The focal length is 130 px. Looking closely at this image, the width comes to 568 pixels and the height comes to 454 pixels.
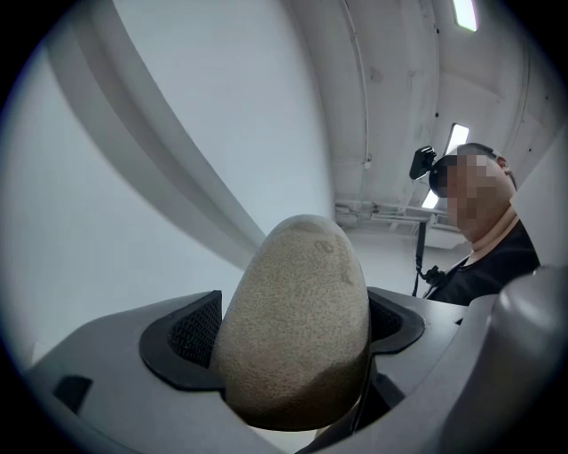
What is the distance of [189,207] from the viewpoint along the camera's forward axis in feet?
1.479

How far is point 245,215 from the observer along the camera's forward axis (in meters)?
0.522

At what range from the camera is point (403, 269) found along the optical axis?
2.145 m

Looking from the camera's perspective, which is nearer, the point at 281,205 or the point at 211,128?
the point at 211,128

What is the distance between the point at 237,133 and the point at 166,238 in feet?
1.452

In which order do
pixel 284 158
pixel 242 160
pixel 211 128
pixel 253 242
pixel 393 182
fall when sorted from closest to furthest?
pixel 211 128 → pixel 242 160 → pixel 284 158 → pixel 253 242 → pixel 393 182

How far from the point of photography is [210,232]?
1.810ft

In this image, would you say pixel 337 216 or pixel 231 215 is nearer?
pixel 231 215

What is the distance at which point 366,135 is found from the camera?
1.311 meters

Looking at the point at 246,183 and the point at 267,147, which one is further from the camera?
the point at 267,147

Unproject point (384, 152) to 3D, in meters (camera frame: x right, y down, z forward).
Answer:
(1.459, -1.108, 1.575)

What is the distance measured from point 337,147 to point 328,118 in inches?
16.55

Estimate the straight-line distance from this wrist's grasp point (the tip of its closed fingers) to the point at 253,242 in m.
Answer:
0.719

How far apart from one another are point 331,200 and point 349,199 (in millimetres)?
454

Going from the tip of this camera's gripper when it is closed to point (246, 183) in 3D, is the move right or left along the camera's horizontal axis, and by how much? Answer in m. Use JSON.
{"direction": "left", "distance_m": 0.155}

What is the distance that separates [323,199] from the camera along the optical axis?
5.268ft

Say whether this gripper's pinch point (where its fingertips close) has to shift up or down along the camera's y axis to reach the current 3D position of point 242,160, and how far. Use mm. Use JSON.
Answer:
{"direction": "up", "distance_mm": 291}

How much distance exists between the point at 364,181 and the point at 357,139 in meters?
0.696

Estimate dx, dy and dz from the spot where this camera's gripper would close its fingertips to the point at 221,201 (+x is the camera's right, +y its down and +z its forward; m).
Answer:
(-0.268, -0.154, 0.395)

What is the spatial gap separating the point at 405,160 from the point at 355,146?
88.3cm

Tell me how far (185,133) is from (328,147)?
181.5 centimetres

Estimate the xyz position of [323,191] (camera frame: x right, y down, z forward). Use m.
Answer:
(0.449, -0.419, 1.559)

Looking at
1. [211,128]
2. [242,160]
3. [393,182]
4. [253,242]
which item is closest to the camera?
[211,128]

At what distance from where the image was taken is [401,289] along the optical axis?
6.423 feet

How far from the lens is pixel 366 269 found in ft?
7.977

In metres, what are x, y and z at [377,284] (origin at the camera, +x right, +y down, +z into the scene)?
(1.765, 1.117, 2.186)

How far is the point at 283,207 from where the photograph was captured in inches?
29.57
